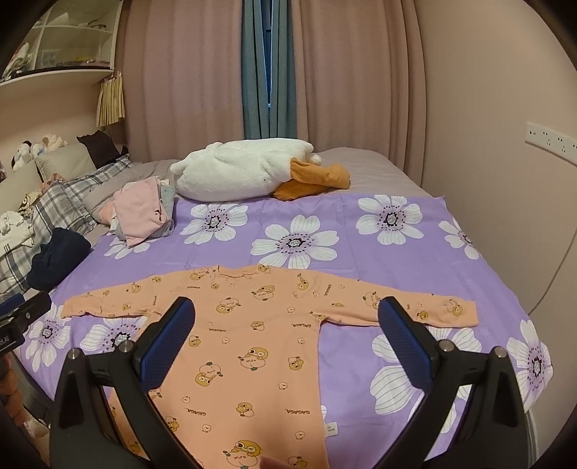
> need distance the surface at (384, 288) to the surface at (377, 381)
Give it in cm. A rough figure will do.
22 centimetres
> The surface at (160, 330): more than 20 centimetres from the lens or not? (Y/N)
N
> From the surface at (351, 294), how far is the surface at (290, 201) in cm? A rough figure will do.
40 centimetres
> The surface at (290, 201) is how far from the camera in cm? A rough figure will do.
73 centimetres
> What's the camera's distance to the surface at (351, 294) in cm? A rough figure will do.
43 centimetres
